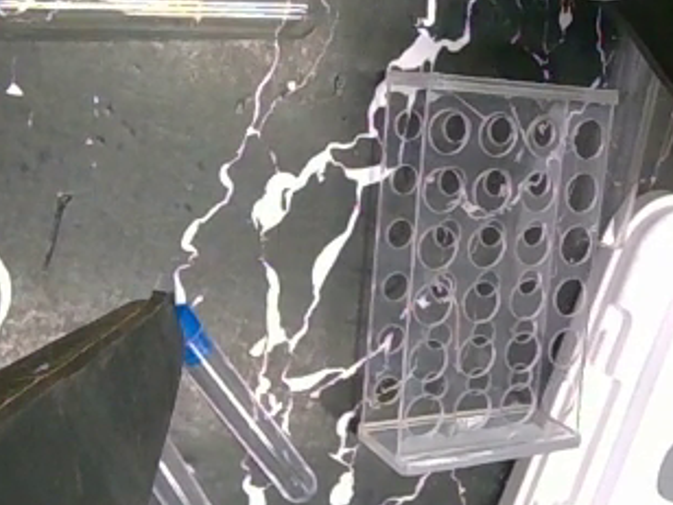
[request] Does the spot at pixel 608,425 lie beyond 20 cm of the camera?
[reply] yes
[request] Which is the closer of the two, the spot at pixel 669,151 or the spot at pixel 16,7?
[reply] the spot at pixel 16,7
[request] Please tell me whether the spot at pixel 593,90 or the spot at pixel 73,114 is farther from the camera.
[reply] the spot at pixel 593,90
